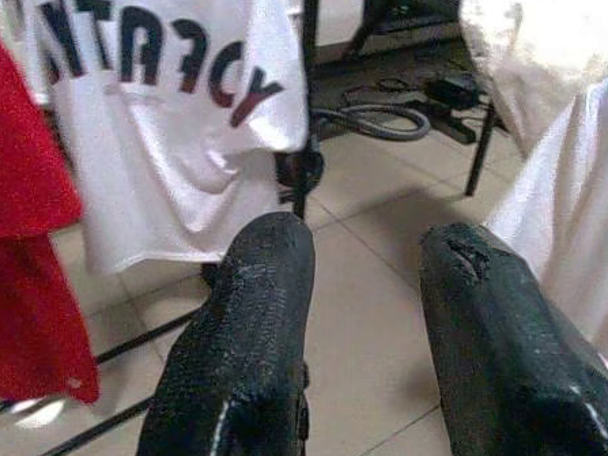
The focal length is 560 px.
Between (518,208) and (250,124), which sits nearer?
(518,208)

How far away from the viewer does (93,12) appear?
0.704 meters

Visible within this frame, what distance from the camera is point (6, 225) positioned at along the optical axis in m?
0.587

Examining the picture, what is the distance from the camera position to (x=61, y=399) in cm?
102.6

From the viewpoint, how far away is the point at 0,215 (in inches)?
22.92

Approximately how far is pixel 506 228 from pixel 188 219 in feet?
1.876

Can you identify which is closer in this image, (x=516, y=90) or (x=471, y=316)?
(x=471, y=316)

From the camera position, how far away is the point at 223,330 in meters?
0.064

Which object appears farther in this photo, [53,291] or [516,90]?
[53,291]

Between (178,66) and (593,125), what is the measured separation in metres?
0.542

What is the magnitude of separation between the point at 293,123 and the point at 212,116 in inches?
4.51

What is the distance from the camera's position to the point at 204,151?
809mm

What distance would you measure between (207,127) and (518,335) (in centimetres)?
75.1

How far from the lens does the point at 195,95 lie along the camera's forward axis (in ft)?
2.503

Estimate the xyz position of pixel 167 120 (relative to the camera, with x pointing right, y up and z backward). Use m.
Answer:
(-0.195, 0.155, -0.794)

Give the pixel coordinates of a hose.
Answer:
(388,120)

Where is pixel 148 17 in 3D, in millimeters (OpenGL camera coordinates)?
(-199, 270, -701)

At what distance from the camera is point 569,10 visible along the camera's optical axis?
521 millimetres
